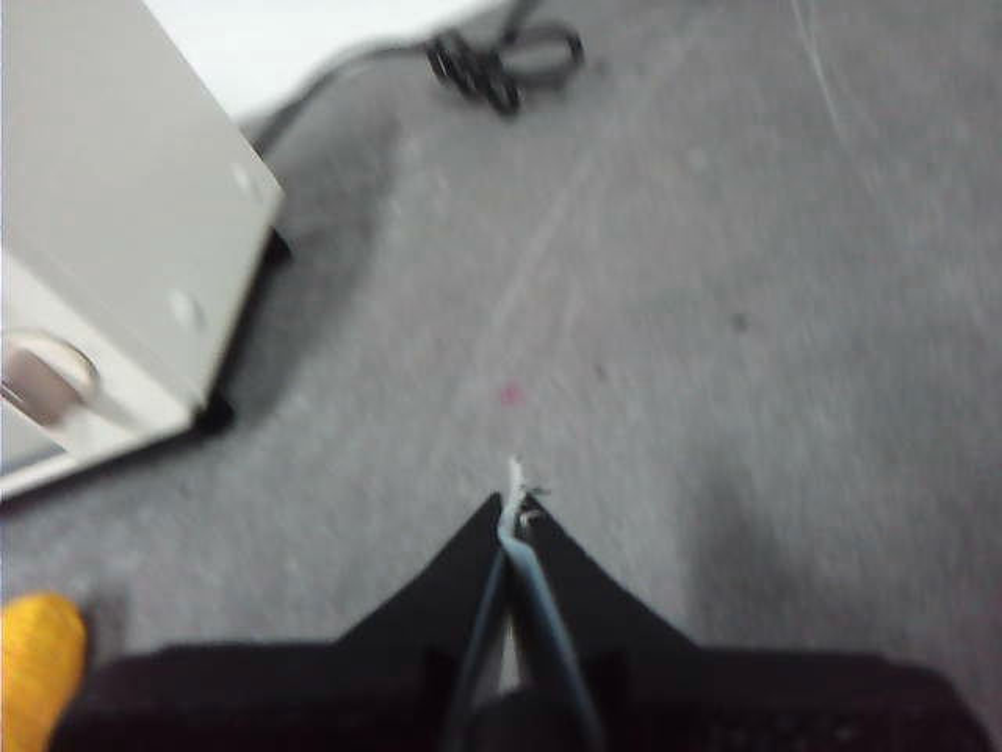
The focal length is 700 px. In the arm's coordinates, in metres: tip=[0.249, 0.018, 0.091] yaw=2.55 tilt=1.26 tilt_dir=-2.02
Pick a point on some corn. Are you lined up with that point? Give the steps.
Corn: pixel (36, 658)
Going straight down, the gripper lands at: (628, 693)
Gap right in the picture ≈ -0.203 m
Gap up in the picture ≈ 0.036 m
Picture right, in the arm's axes = (cos(yaw), sin(yaw)) = (cos(2.55), sin(2.55)) = (-0.830, 0.558)
Picture up, in the arm's axes = (-sin(yaw), cos(yaw)) = (-0.558, -0.830)
Move = gap right × picture right + gap up × picture up = -0.203 × (-0.830, 0.558) + 0.036 × (-0.558, -0.830) = (0.148, -0.143) m
Goal = tip + move = (0.249, 0.018) + (0.148, -0.143) = (0.397, -0.125) m
Length of the move = √(0.148² + (-0.143)²) = 0.206 m
Lined up (within 0.02 m)? 0.206 ≥ 0.02, so no
